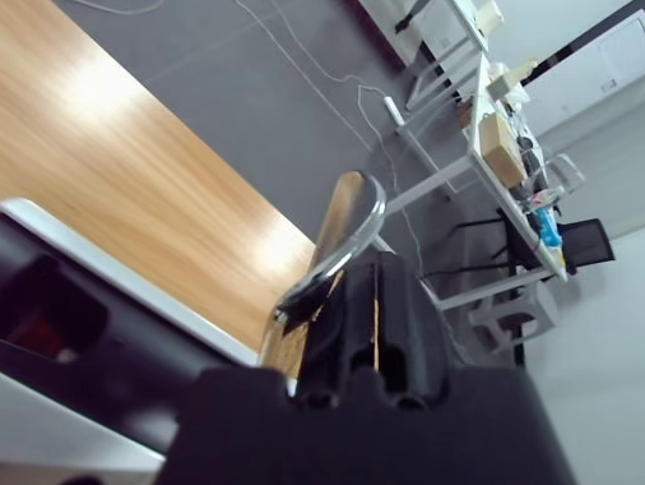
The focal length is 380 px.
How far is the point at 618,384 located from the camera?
204.9cm

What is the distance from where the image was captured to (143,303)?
0.183 meters

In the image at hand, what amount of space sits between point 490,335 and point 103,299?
2.911m

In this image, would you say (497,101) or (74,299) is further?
(497,101)

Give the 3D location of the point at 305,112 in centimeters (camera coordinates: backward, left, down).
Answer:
(-216.2, 8.8, -70.0)

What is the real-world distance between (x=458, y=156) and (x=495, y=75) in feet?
4.478

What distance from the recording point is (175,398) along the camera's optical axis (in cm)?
16.5

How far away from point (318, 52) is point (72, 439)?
2.724 metres

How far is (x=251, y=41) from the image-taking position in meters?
2.090

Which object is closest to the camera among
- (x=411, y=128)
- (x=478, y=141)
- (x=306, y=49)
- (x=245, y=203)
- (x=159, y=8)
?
(x=245, y=203)

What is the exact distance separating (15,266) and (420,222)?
2.578m

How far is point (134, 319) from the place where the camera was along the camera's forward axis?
175 millimetres

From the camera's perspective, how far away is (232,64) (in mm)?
1912

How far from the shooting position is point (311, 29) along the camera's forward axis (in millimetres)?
2620

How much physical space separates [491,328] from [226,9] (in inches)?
97.65

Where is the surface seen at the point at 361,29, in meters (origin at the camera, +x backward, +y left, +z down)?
(-3.243, -0.326, -1.721)

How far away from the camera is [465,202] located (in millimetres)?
3350

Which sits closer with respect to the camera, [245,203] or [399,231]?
[245,203]

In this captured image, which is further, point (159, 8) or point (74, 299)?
point (159, 8)

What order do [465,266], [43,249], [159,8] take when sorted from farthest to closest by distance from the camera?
[465,266] → [159,8] → [43,249]

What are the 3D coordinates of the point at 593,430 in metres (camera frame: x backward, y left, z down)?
(-1.976, -1.592, 1.103)

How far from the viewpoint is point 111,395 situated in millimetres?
151

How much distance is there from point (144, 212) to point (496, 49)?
4375 millimetres
